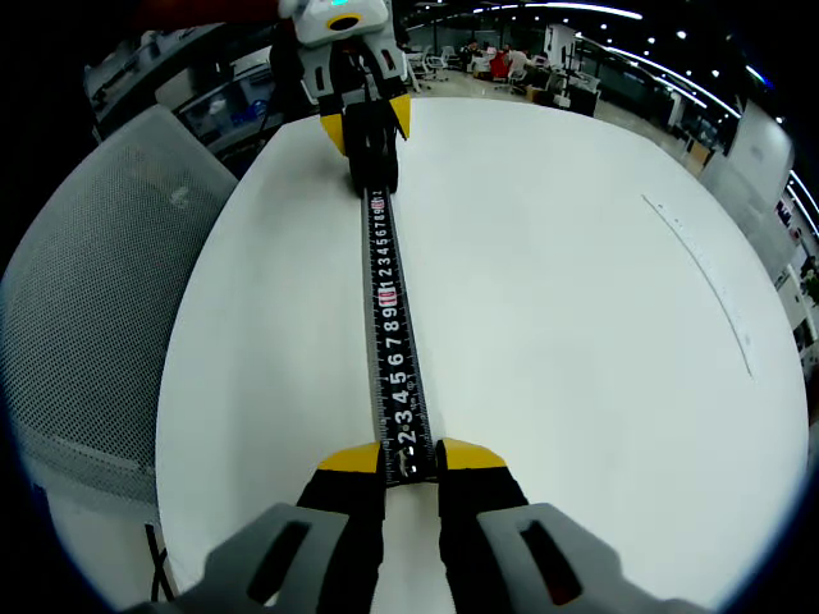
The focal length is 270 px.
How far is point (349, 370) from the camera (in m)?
0.15
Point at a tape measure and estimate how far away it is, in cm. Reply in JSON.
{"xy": [402, 421], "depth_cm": 11.7}
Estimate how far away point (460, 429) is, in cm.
13.1
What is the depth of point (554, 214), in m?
0.22
